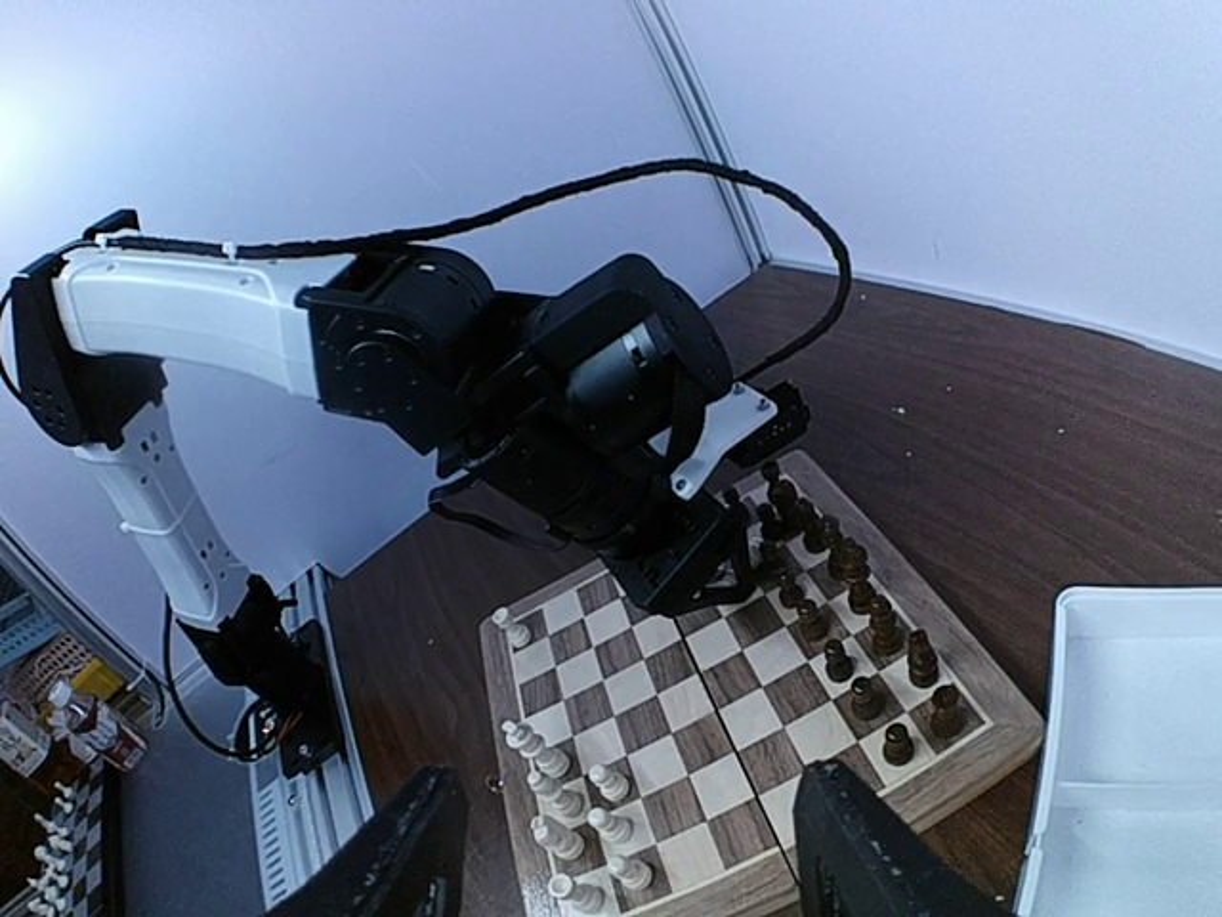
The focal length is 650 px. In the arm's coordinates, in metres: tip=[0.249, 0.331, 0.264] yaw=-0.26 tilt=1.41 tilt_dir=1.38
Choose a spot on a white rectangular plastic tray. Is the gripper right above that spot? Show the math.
White rectangular plastic tray: pixel (1127, 822)
Spot straight below the gripper: below the picture
Error right in the picture ~ 0.147 m
Error up in the picture ~ 0.028 m
Picture right, in the arm's axes = (cos(yaw), sin(yaw)) = (cos(-0.26), sin(-0.26)) = (0.966, -0.257)
Picture up, in the arm's axes = (-sin(yaw), cos(yaw)) = (0.257, 0.966)
Move = error right * picture right + error up * picture up = 0.147 * (0.966, -0.257) + 0.028 * (0.257, 0.966) = (0.149, -0.011) m
Target = tip + move = (0.249, 0.331) + (0.149, -0.011) = (0.398, 0.320) m
Distance to move = sqrt(0.149**2 + (-0.011)**2) = 0.149 m
Lined up (within 0.02 m)? 0.149 >= 0.02, so no
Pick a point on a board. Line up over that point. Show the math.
Board: pixel (711, 705)
Spot straight below the gripper: below the picture
Error right in the picture ~ -0.047 m
Error up in the picture ~ 0.168 m
Picture right, in the arm's axes = (cos(yaw), sin(yaw)) = (cos(-0.26), sin(-0.26)) = (0.966, -0.257)
Picture up, in the arm's axes = (-sin(yaw), cos(yaw)) = (0.257, 0.966)
Move = error right * picture right + error up * picture up = -0.047 * (0.966, -0.257) + 0.168 * (0.257, 0.966) = (-0.002, 0.174) m
Target = tip + move = (0.249, 0.331) + (-0.002, 0.174) = (0.247, 0.505) m
Distance to move = sqrt((-0.002)**2 + 0.174**2) = 0.174 m
Already lined up (within 0.02 m)? 0.174 >= 0.02, so no
